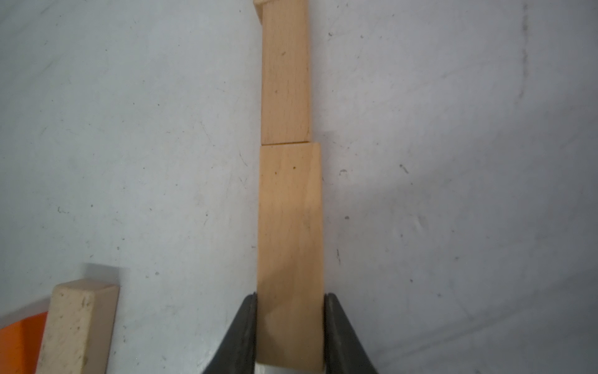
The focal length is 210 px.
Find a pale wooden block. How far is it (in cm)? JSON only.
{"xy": [285, 18], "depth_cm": 10.6}
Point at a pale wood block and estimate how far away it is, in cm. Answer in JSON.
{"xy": [289, 337], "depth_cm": 8.3}
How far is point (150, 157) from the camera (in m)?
0.129
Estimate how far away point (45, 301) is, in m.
0.130
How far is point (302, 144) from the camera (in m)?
0.094
